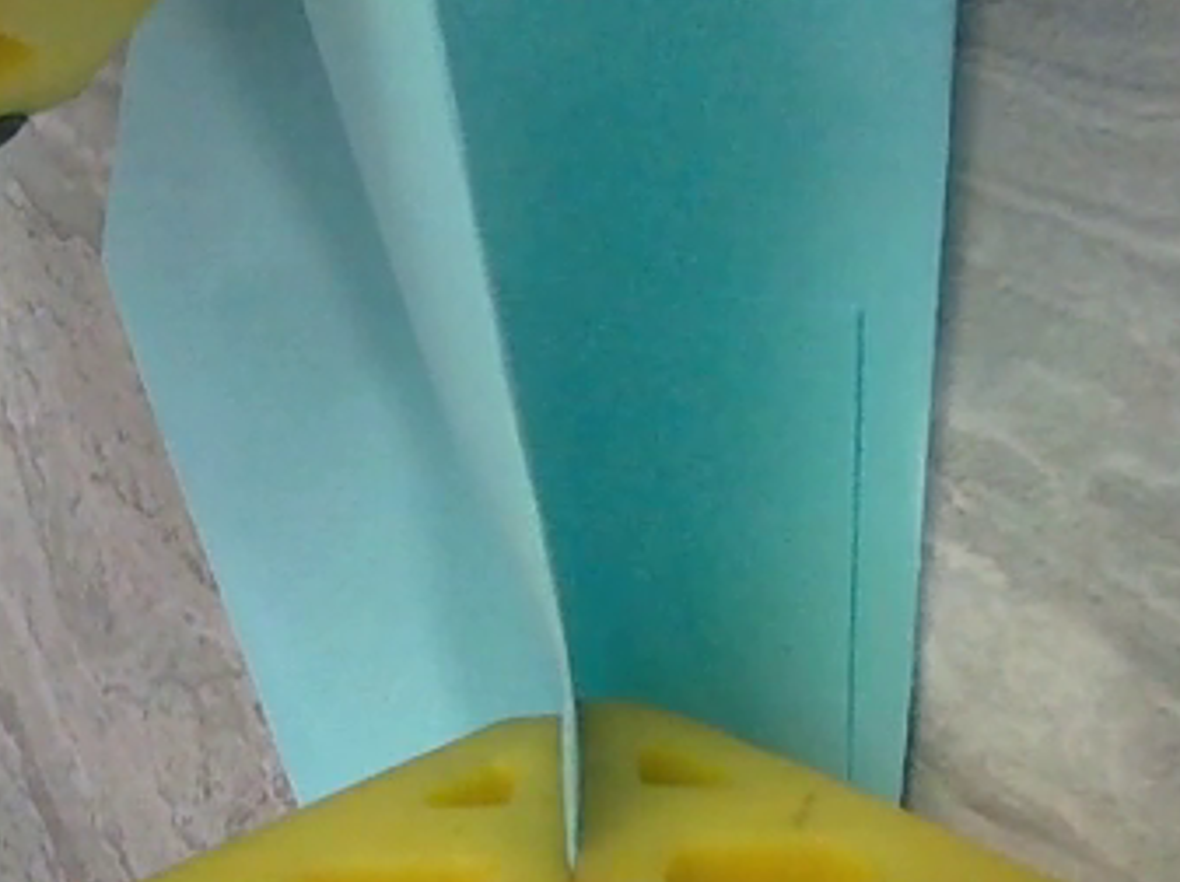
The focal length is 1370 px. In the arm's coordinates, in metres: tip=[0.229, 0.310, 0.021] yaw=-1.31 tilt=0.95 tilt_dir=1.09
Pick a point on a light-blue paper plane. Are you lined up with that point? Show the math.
Light-blue paper plane: pixel (530, 183)
Spot straight below the gripper: (647, 764)
Error right in the picture ≈ 0.001 m
Error up in the picture ≈ 0.041 m
Picture right, in the arm's axes = (cos(yaw), sin(yaw)) = (cos(-1.31), sin(-1.31)) = (0.258, -0.966)
Picture up, in the arm's axes = (-sin(yaw), cos(yaw)) = (0.966, 0.258)
Move = error right × picture right + error up × picture up = 0.001 × (0.258, -0.966) + 0.041 × (0.966, 0.258) = (0.040, 0.010) m
Target = tip + move = (0.229, 0.310) + (0.040, 0.010) = (0.269, 0.320) m
Distance to move = √(0.040² + 0.010²) = 0.041 m
Lined up (within 0.02 m)? 0.041 ≥ 0.02, so no
